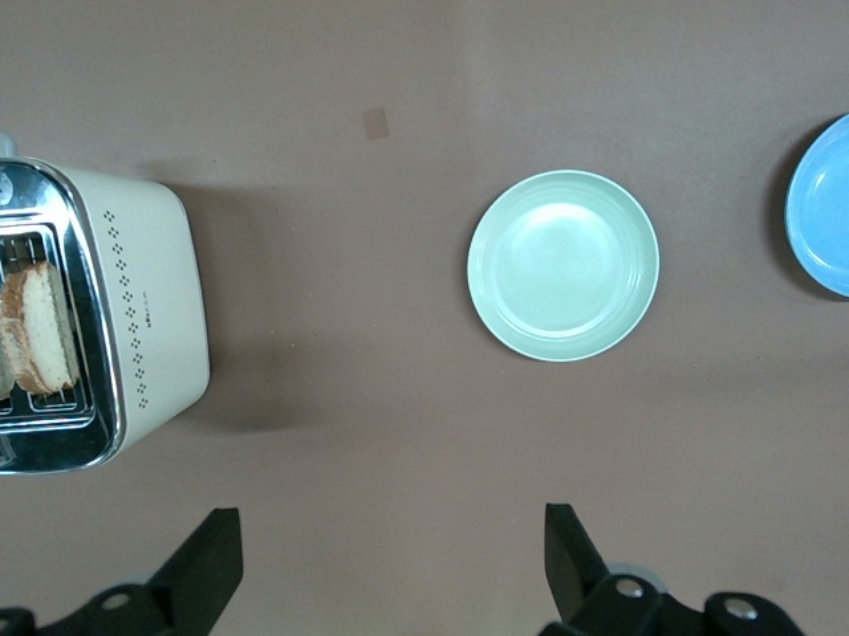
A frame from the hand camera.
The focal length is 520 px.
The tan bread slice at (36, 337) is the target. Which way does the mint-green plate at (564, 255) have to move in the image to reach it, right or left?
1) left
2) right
1) left
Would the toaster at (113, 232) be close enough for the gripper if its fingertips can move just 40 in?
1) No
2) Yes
2) Yes
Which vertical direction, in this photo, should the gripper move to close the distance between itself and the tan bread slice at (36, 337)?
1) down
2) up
2) up
